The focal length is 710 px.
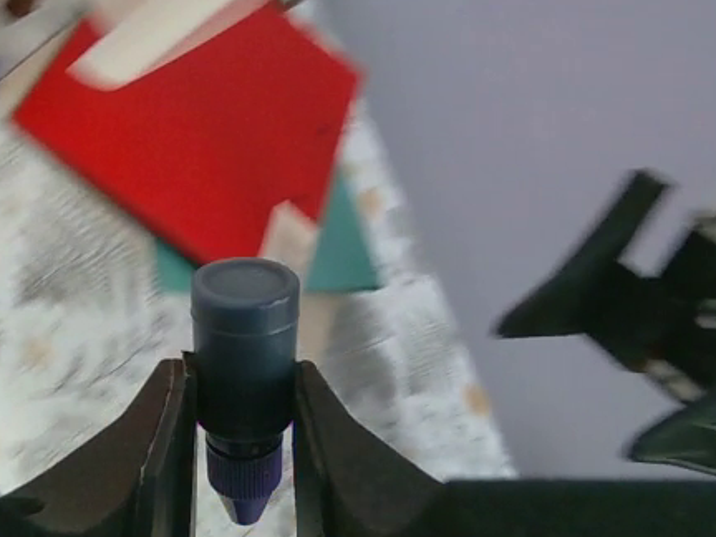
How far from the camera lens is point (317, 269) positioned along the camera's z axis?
58.4 centimetres

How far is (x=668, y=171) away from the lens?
0.780m

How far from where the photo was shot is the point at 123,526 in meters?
0.067

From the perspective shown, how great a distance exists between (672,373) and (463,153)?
50.2 centimetres

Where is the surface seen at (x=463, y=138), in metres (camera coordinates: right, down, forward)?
(0.120, -0.153, 0.870)

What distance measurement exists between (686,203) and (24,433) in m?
0.680

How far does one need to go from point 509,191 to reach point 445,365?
0.227 meters

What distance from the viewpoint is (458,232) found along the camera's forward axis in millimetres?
885

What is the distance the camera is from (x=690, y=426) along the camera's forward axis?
1.114 feet

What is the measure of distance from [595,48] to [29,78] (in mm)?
594

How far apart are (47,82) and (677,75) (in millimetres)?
617

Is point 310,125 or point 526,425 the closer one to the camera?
point 310,125

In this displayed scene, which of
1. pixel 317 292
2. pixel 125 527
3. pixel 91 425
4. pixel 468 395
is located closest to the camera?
pixel 125 527

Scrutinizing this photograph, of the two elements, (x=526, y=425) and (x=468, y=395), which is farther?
(x=526, y=425)

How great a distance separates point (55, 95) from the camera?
0.438 metres

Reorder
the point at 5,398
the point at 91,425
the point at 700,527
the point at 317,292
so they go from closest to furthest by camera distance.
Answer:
1. the point at 700,527
2. the point at 5,398
3. the point at 91,425
4. the point at 317,292

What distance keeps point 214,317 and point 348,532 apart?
0.229ft

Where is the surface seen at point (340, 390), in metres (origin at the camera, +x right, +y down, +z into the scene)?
(-0.016, 0.100, 0.589)

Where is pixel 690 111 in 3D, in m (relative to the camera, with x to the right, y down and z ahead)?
(0.327, -0.156, 0.767)

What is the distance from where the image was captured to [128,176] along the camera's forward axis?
45.4cm

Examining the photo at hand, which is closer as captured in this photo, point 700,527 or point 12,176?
point 700,527

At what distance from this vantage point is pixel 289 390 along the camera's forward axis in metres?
0.138

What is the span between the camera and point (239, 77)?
0.578 m
